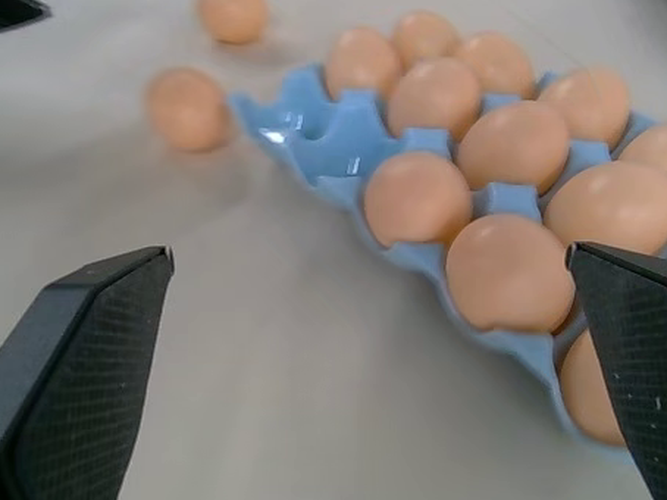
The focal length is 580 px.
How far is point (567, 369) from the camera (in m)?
0.191
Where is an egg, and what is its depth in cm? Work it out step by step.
Pixel: (510, 283)
Edge pixels: (509, 213), (509, 328)
Apparent size = 328 - 213 = 115 px
Real size ≈ 4.2 cm
Depth = focal length × real size / apparent size = 580 × 4.2 / 115 = 21.2 cm
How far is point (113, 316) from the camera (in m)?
0.076
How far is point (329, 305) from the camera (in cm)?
23.6
